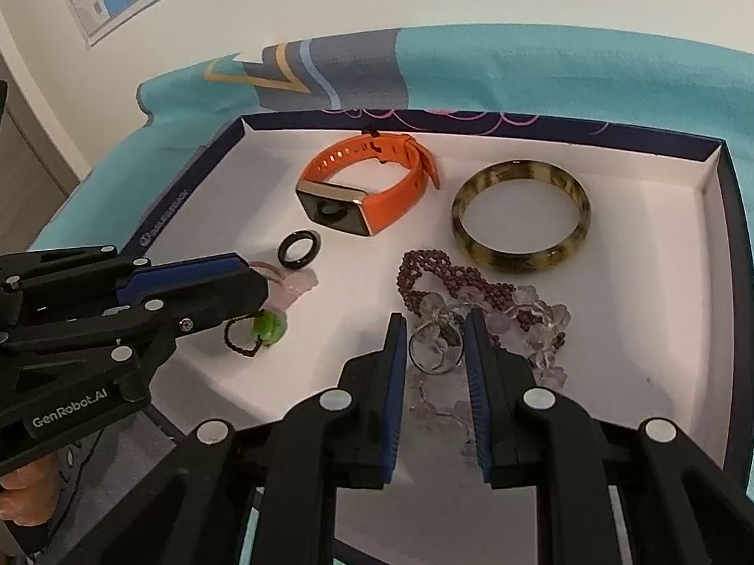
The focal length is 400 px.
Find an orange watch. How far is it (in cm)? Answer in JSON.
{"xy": [344, 209], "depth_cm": 18.1}
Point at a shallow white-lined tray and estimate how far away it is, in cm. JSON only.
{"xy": [649, 347], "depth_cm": 12.5}
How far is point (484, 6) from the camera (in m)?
0.23
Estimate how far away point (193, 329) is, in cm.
12.2
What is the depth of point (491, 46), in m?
0.23
